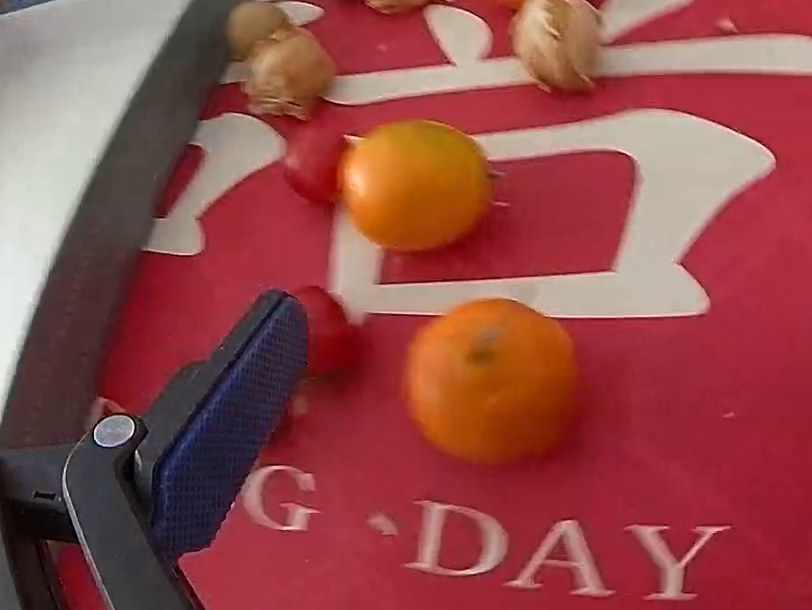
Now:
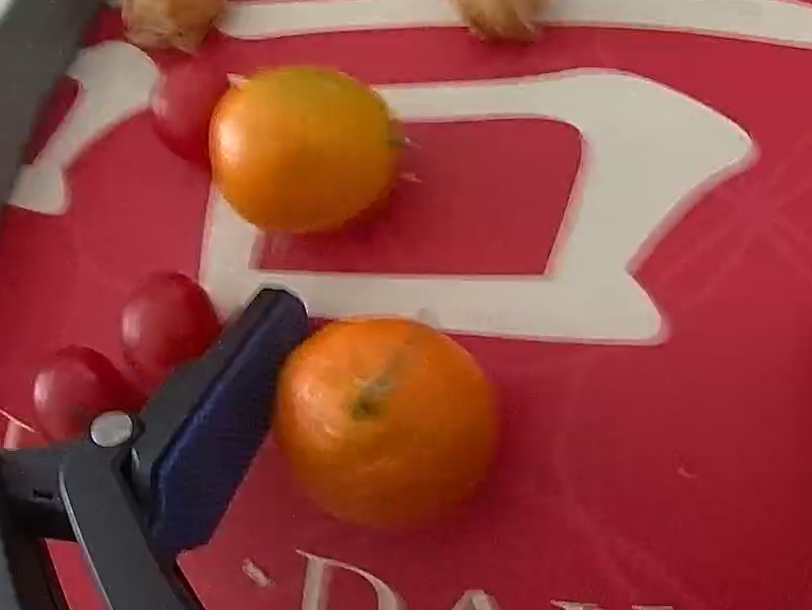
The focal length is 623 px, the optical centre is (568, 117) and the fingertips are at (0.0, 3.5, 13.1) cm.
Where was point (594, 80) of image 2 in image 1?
[642, 118]
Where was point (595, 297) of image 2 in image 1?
[652, 284]
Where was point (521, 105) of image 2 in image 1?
[585, 142]
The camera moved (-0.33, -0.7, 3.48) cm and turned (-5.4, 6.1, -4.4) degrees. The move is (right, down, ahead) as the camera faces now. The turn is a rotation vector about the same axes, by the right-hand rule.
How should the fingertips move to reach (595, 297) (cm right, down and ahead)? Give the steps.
Same point in image 1: (652, 284)
Lens distortion: small
Without the rotation = (652, 284) rotated by (5.4, -6.1, 4.4) degrees = (574, 225)
Disparity in y = 225 - 297 = -72 px
Pixels from centre = 225 - 117 = 108 px
Depth = (focal length · move down - pixels from centre · move ahead) / disparity = (623 · (-0.7) - 108 · 3.48) / (-72) = (-436.1 - 375.84) / (-72) = -811.94 / (-72) = 11.3 cm
Right of the camera = (x - centre x) · depth / focal length = (595 - 568) · 11.3 / 623 = 0.5 cm
Down from the camera = (y - centre y) · depth / focal length = (297 - 117) · 11.3 / 623 = 3.3 cm
Offset = (right, down, depth) - fingertips = (0.5, 3.3, 11.3) - (0.0, 3.5, 13.1) = (0.5, -0.2, -1.8) cm
Between the fingers? yes
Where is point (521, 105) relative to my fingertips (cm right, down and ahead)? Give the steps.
Same point in image 1: (585, 142)
Lens distortion: small
Without the rotation = (585, 142) rotated by (5.4, -6.1, 4.4) degrees = (519, 82)
Disparity in y = 82 - 105 = -23 px
Pixels from centre = 82 - 117 = -35 px
Depth = (focal length · move down - pixels from centre · move ahead) / disparity = (623 · (-0.7) - (-35) · 3.48) / (-23) = (-436.1 - (-121.8)) / (-23) = -314.3 / (-23) = 13.7 cm
Right of the camera = (x - centre x) · depth / focal length = (521 - 568) · 13.7 / 623 = -1.0 cm
Down from the camera = (y - centre y) · depth / focal length = (105 - 117) · 13.7 / 623 = -0.3 cm
Offset = (right, down, depth) - fingertips = (-1.0, -0.3, 13.7) - (0.0, 3.5, 13.1) = (-1.0, -3.8, 0.6) cm
Between the fingers? no
